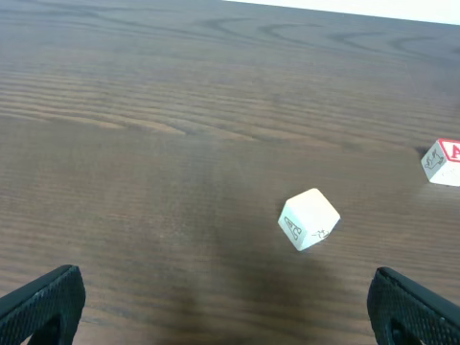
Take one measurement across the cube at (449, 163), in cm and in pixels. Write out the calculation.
True size ≈ 4.1 cm
Endpoints: (446, 184), (453, 140)
Apparent size = sqrt((453 - 446)^2 + (184 - 140)^2) = 45 px
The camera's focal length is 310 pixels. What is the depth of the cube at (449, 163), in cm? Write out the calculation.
Distance = focal length * true size / apparent size = 310 * 4.1 / 45 = 28.2 cm
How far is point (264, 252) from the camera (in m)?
0.23
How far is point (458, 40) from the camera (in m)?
0.51
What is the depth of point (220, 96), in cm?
35.6
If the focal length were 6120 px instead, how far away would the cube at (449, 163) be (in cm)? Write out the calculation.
Distance = focal length * true size / apparent size = 6120 * 4.1 / 45 = 557.6 cm
